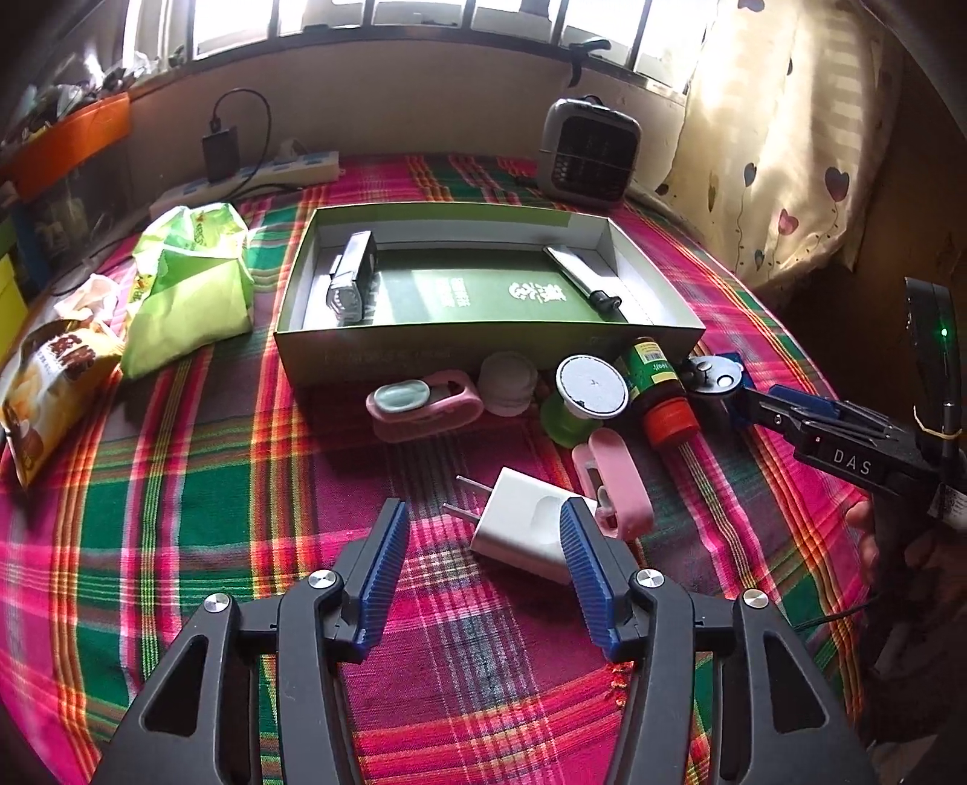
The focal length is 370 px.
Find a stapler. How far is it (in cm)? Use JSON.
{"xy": [354, 278], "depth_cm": 18.2}
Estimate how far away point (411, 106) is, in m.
0.400
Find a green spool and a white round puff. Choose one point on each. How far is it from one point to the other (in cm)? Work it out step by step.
Green spool: pixel (590, 387), depth ≈ 15.5 cm
White round puff: pixel (511, 375), depth ≈ 17.1 cm
Difference across the image ≈ 3.3 cm
Depth difference = 17.1 - 15.5 = 1.6 cm
Distance = √(difference across the image² + depth difference²) = √(3.3² + 1.6²) = 3.7 cm
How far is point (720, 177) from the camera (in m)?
0.438
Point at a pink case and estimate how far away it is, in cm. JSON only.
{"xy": [423, 405], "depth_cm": 15.1}
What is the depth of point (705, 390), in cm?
18.9
